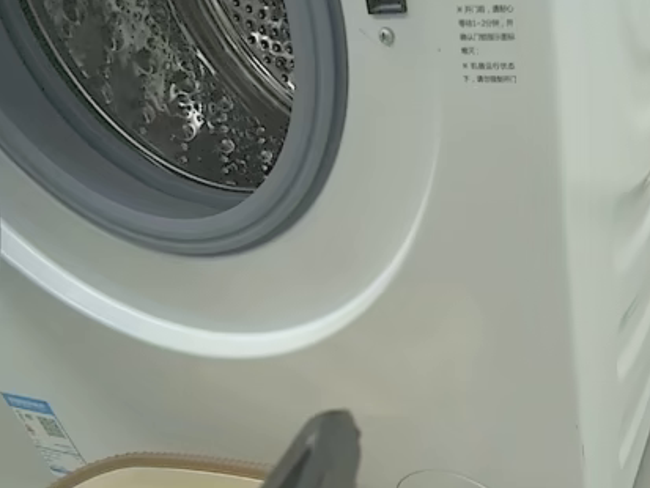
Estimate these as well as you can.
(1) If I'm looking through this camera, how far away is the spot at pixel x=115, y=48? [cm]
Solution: 72.6cm
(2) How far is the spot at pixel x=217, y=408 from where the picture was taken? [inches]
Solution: 26.0in
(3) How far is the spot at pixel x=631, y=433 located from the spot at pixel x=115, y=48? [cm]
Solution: 53.9cm
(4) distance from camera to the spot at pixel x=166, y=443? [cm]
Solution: 72.4cm
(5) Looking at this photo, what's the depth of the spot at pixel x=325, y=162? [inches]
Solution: 19.6in
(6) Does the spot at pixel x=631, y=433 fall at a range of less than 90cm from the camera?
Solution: yes
